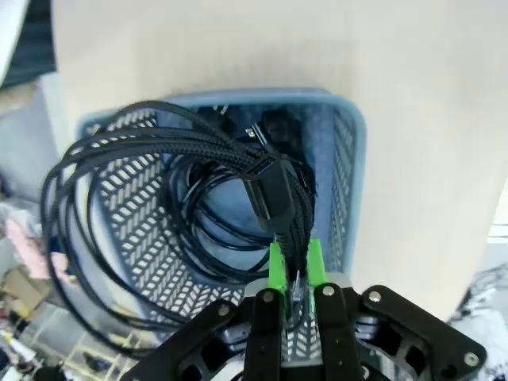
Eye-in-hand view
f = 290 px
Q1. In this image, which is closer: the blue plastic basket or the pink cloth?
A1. the blue plastic basket

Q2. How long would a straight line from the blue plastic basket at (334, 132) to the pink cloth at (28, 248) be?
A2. 235.4 centimetres

